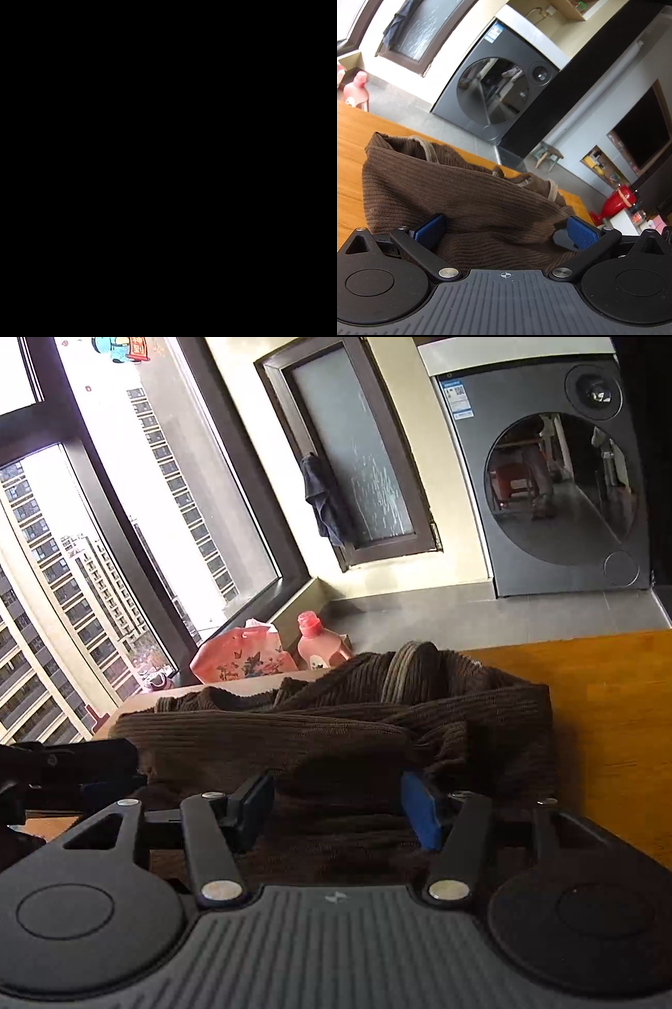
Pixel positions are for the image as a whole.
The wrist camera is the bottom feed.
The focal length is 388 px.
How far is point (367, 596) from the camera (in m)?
1.583
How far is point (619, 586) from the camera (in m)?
1.014
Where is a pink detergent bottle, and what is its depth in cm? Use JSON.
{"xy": [319, 642], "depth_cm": 101.0}
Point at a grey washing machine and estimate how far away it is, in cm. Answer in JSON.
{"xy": [553, 472], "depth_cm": 89.9}
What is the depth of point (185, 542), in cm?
131.1
